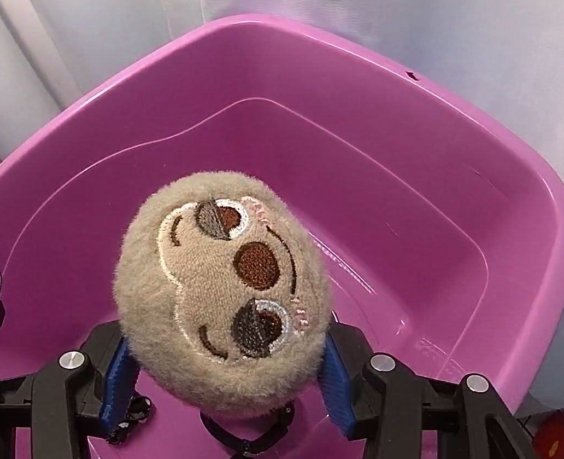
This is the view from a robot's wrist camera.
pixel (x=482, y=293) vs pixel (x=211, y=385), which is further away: Pixel (x=482, y=293).
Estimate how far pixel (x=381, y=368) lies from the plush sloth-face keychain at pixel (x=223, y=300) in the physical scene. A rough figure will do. Approximately 4 centimeters.
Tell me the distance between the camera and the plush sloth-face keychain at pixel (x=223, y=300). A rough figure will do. Approximately 8 centimeters.
